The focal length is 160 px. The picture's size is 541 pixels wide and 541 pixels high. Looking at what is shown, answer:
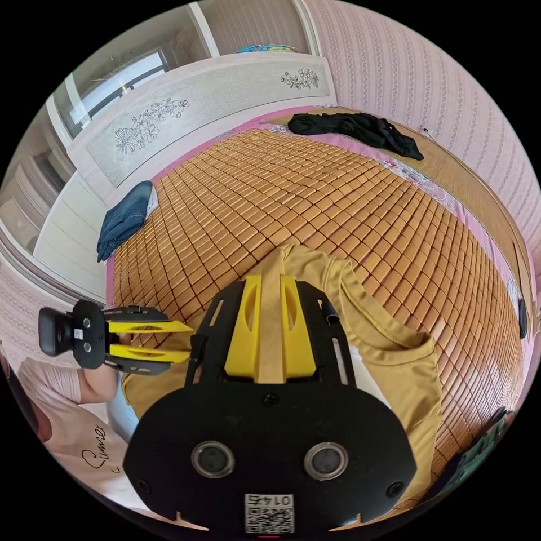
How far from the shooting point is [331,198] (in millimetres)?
317

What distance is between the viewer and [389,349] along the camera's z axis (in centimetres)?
18.2

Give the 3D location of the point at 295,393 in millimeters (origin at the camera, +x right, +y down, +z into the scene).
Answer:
(8, 40, 45)

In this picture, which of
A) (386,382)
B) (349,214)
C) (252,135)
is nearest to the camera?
(386,382)

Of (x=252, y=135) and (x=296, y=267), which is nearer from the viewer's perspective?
(x=296, y=267)

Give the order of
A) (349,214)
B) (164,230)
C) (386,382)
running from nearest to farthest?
1. (386,382)
2. (349,214)
3. (164,230)

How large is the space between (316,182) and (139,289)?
510 millimetres

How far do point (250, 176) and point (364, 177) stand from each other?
1.054 ft

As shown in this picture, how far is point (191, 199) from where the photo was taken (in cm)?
42.2

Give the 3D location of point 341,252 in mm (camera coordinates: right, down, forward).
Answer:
(123, -41, 261)

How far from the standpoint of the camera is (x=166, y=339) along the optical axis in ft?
0.787

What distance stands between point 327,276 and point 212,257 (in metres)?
0.216

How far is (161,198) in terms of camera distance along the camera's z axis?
0.481 m

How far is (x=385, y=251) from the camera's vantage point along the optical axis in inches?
9.70

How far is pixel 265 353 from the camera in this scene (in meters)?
0.211

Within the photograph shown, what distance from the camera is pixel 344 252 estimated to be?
26.0cm

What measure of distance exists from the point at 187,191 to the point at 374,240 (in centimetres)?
56.2

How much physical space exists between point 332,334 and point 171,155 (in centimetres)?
106.3

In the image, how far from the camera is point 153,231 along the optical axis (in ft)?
1.286

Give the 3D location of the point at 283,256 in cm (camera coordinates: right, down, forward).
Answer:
(2.1, -3.3, 26.8)

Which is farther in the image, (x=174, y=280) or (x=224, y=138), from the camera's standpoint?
(x=224, y=138)

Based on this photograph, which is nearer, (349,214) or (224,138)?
(349,214)

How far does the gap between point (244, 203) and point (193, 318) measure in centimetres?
27.9
